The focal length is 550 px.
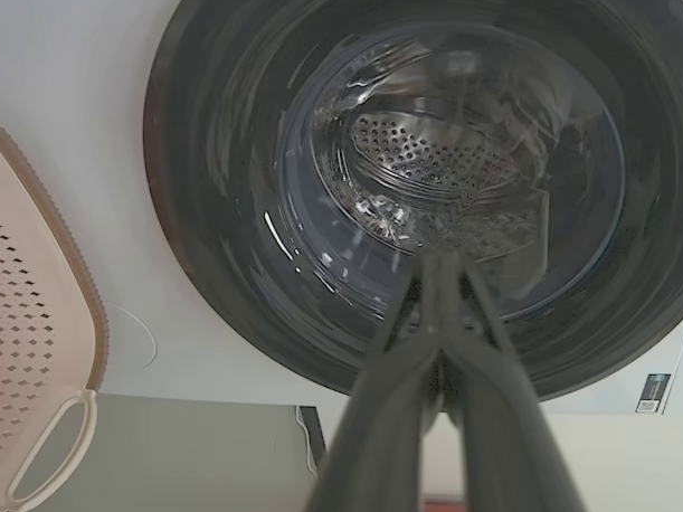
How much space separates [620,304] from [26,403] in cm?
58.1

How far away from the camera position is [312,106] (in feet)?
1.615

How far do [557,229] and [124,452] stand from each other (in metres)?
0.717

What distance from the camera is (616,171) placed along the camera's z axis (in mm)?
439

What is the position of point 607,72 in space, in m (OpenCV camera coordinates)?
(0.205, -0.143, 0.389)

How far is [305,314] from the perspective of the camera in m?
0.604

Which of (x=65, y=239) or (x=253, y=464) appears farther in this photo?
(x=253, y=464)

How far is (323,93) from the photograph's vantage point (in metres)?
0.485

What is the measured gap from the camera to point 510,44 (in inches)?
16.47

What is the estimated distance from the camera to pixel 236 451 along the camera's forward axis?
1223 mm

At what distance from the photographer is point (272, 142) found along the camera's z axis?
1.642ft

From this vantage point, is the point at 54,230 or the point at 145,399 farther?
the point at 145,399

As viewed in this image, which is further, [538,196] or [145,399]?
[145,399]

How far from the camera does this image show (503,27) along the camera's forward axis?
40.1cm

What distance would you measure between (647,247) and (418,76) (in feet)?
0.856

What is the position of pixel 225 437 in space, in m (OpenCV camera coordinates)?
(-0.222, 0.360, 1.175)

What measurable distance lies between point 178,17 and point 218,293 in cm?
26.6

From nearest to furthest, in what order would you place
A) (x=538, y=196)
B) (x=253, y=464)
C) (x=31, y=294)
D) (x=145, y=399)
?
(x=538, y=196) < (x=31, y=294) < (x=145, y=399) < (x=253, y=464)

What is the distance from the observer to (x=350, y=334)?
2.017 feet

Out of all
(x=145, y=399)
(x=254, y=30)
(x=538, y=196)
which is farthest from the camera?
(x=145, y=399)

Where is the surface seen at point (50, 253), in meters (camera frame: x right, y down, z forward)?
(-0.263, -0.004, 0.562)

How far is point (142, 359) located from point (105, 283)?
0.122 metres

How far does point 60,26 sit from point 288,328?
34.2cm
